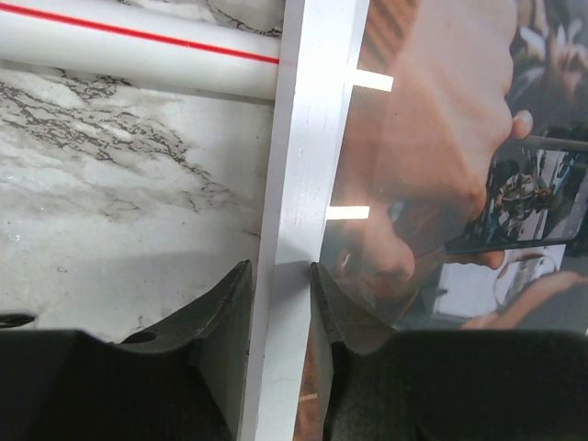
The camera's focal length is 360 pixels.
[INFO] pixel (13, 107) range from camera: 0.14 m
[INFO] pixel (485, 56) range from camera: 0.18 m
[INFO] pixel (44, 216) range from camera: 0.15 m
